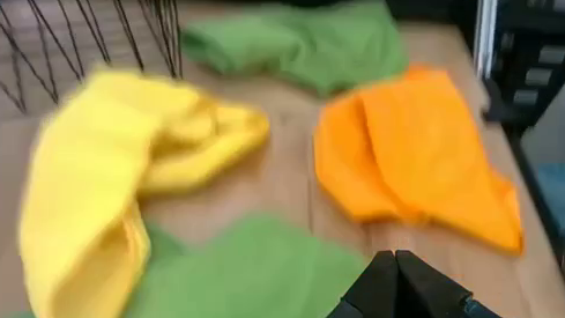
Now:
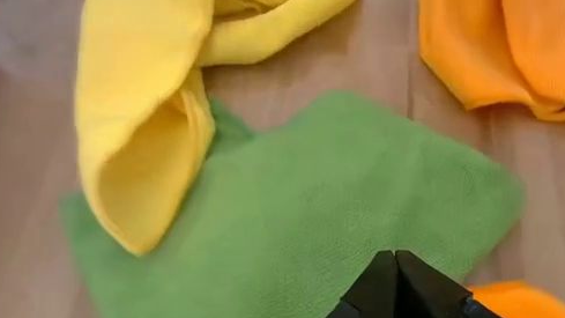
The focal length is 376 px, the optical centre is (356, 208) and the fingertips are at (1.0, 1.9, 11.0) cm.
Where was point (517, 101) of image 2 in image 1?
[387, 211]
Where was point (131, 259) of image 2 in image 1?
out of view
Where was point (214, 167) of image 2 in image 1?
[150, 280]
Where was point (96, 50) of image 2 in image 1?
[46, 186]
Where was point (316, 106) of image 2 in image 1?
[235, 229]
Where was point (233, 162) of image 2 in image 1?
[168, 274]
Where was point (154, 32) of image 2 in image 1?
[100, 170]
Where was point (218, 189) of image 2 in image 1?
[156, 298]
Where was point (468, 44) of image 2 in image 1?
[351, 170]
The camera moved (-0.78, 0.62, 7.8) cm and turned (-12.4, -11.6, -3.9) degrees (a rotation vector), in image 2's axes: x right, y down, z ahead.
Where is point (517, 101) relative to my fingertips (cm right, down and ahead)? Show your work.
Same point in image 1: (387, 211)
Lens distortion: small
Corrected for the turn = (387, 211) rotated by (12.4, 11.6, 3.9) degrees = (470, 132)
Disparity in x = 470 − 517 = -47 px
Pixels from centre = 470 − 356 = 114 px
Depth = (focal length × move right − pixels from centre × move ahead) / disparity = (376 × (-0.78) − 114 × 7.8) / (-47) = (-293.28 − 889.2) / (-47) = -1182.48 / (-47) = 25.2 cm
Right of the camera ≈ 10.8 cm
Down from the camera ≈ -7.3 cm
Offset = (right, down, depth) − fingertips = (10.8, -7.3, 25.2) − (1.0, 1.9, 11.0) = (9.8, -9.2, 14.2) cm
Between the fingers? no
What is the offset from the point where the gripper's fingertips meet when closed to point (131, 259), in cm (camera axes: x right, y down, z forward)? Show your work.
Same point in image 1: out of view, so can't triangulate
Depth ≈ 20.5 cm
Right of the camera = (x − centre x) × depth / focal length = (131 − 356) × 20.5 / 376 = -12.3 cm
Down from the camera = (y − centre y) × depth / focal length = (259 − 208) × 20.5 / 376 = 2.8 cm
Offset = (right, down, depth) − fingertips = (-12.3, 2.8, 20.5) − (1.0, 1.9, 11.0) = (-13.3, 0.9, 9.5) cm
Between the fingers? no
